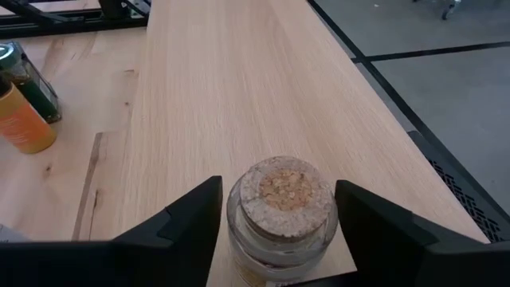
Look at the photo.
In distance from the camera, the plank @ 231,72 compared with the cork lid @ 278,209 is farther.
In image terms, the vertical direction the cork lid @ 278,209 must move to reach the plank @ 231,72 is up.
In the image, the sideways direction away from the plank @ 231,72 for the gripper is right.
